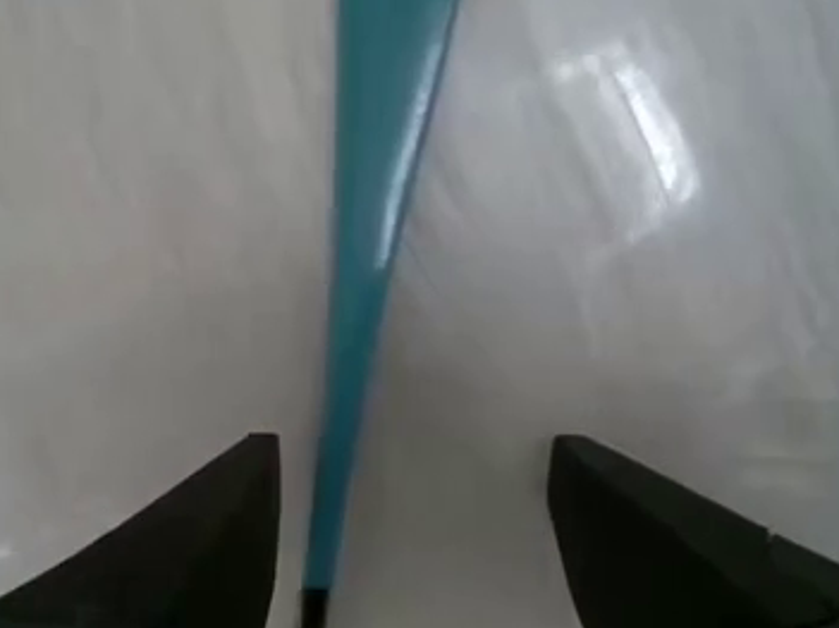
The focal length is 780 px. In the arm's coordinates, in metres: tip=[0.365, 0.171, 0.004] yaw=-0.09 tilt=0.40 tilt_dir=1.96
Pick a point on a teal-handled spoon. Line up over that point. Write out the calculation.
Teal-handled spoon: at (376, 187)
Spot straight below the gripper: (432, 464)
Offset right in the picture ≈ -0.008 m
Offset up in the picture ≈ 0.040 m
Picture right, in the arm's axes = (cos(yaw), sin(yaw)) = (cos(-0.09), sin(-0.09)) = (0.996, -0.090)
Picture up, in the arm's axes = (-sin(yaw), cos(yaw)) = (0.090, 0.996)
Move = offset right * picture right + offset up * picture up = -0.008 * (0.996, -0.090) + 0.040 * (0.090, 0.996) = (-0.004, 0.041) m
New position = tip + move = (0.365, 0.171) + (-0.004, 0.041) = (0.361, 0.212) m
Distance to move = sqrt((-0.004)^2 + 0.041^2) = 0.041 m
Lined up to begin with (within 0.02 m)? 0.041 >= 0.02, so no
